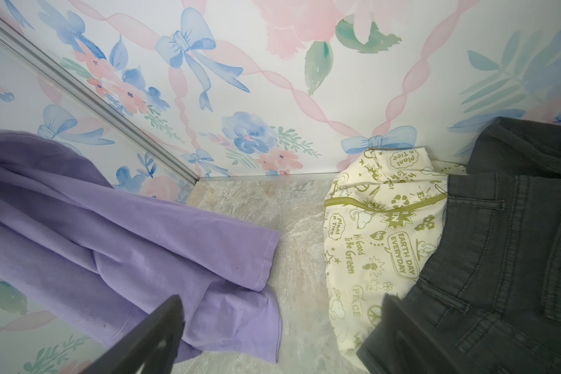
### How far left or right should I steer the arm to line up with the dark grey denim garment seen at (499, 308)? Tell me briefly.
Approximately 0.257 m right.

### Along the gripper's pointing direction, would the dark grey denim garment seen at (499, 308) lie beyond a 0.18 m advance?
Nope.

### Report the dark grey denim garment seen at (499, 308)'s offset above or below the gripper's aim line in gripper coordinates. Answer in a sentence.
Go 0.142 m down.

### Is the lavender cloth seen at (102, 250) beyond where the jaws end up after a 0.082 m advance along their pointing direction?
Yep.

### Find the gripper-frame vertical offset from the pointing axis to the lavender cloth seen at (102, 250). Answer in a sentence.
Move 0.136 m down.

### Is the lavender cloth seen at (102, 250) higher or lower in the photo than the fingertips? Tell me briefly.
In the photo, the lavender cloth seen at (102, 250) appears higher than the fingertips.

